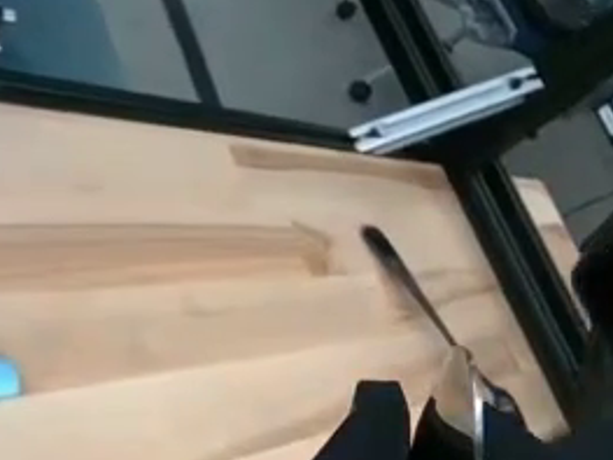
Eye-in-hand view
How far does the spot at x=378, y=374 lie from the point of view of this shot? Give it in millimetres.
442

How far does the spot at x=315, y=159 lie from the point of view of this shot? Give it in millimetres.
518

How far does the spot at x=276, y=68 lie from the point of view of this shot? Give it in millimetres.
2185

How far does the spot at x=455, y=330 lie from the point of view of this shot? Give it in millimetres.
522

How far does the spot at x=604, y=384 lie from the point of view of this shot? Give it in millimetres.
181

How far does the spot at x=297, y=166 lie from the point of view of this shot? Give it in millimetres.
500

